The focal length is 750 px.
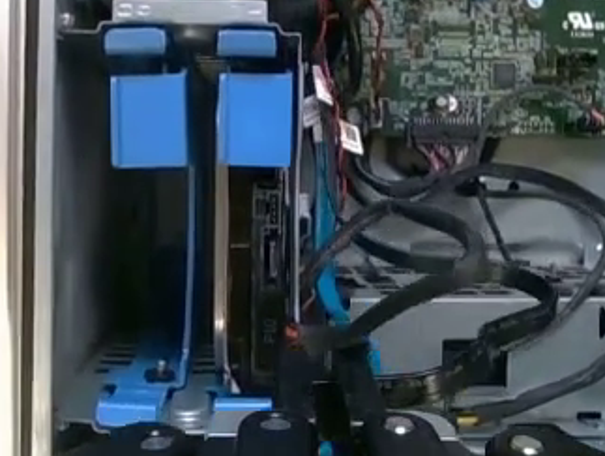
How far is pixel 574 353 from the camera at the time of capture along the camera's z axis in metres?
0.286

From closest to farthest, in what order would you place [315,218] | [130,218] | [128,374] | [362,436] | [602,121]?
[362,436] < [128,374] < [315,218] < [130,218] < [602,121]

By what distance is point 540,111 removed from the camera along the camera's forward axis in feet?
1.185

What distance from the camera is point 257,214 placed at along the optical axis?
21.8cm

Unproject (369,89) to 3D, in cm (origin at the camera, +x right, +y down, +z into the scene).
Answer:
(3.2, -6.6, 34.9)

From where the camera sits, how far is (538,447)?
0.330ft

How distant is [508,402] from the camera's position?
10.94 inches

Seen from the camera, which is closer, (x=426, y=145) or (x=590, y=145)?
(x=426, y=145)

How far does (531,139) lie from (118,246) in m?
0.206

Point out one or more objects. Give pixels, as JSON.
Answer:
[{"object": "blue disk wire", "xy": [328, 291]}]

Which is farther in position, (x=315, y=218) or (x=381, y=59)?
(x=381, y=59)

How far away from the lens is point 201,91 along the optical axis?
22.2cm

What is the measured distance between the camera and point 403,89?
352 millimetres

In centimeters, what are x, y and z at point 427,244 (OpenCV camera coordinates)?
(6.1, 0.8, 37.0)

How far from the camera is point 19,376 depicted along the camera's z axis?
35.1cm

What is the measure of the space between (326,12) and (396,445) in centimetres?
21.9

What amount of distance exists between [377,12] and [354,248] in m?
0.112

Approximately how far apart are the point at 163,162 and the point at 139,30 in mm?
37
